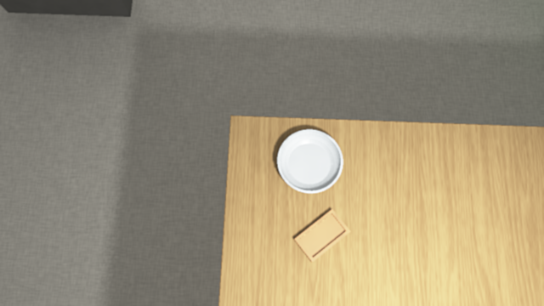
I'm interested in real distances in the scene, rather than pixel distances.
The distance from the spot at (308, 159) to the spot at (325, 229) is 152 mm.
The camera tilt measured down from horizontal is 75°.
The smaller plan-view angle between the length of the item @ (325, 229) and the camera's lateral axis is 38°.
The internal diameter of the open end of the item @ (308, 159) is 128 mm.
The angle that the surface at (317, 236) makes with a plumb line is 90°.
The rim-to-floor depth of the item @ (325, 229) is 8 mm.
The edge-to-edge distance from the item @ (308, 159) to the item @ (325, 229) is 41 mm.
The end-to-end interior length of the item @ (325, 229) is 87 mm.
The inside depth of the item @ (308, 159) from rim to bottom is 22 mm.
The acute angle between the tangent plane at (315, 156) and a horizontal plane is 0°.
